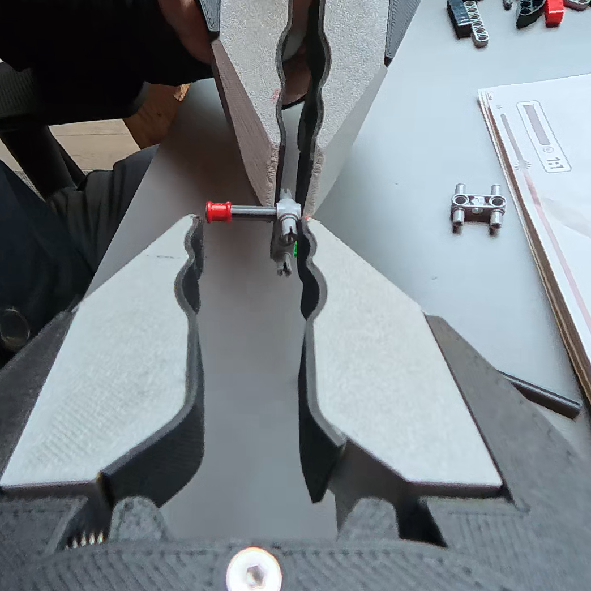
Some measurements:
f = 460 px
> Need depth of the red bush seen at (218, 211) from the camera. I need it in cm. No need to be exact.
15
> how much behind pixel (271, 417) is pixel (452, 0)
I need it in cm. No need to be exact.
11
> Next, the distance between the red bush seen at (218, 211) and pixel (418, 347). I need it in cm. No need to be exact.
8
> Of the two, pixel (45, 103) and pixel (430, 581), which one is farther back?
pixel (45, 103)
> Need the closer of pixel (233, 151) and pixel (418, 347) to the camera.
pixel (418, 347)
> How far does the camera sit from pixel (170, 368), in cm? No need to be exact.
8
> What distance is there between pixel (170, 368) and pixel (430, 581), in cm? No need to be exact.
5
